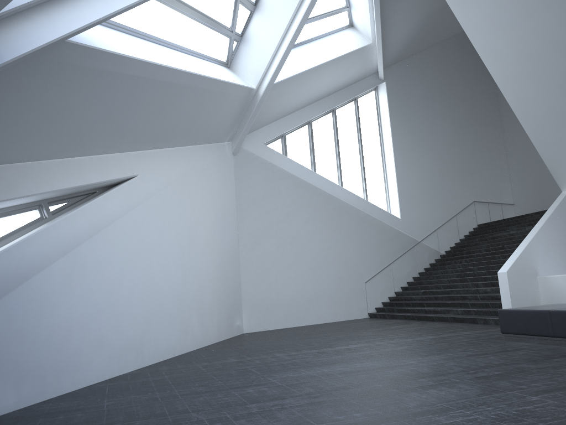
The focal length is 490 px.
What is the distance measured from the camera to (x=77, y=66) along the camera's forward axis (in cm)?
657

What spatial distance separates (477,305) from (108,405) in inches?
424

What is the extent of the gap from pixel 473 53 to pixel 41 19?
2413 cm

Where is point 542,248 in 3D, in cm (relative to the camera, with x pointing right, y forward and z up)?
(715, 1351, -100)

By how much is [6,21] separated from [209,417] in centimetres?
449

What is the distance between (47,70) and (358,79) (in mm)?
15129

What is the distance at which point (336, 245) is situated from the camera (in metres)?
17.6

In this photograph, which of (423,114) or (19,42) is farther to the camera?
(423,114)

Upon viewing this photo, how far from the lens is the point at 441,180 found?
71.3 feet

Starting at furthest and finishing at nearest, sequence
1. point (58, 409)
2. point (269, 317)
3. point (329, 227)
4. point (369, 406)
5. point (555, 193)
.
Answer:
point (555, 193) → point (329, 227) → point (269, 317) → point (58, 409) → point (369, 406)

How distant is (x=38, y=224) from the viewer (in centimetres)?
753

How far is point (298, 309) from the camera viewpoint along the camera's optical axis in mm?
16151

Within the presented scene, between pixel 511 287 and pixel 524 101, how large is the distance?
539 cm

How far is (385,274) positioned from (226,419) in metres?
14.7

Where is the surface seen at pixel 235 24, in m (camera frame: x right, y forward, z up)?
(-1.21, 12.59, 4.82)

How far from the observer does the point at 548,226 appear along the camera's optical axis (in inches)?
556

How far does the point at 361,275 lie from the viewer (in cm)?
1803

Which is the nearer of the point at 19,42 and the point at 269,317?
the point at 19,42

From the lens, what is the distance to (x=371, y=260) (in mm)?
18442

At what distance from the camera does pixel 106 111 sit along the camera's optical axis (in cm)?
796

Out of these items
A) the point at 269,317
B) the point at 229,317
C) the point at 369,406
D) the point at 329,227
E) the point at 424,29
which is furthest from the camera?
the point at 424,29

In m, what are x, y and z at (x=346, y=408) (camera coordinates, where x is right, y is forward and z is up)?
(0.63, 4.85, -1.94)

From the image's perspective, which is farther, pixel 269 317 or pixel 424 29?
pixel 424 29
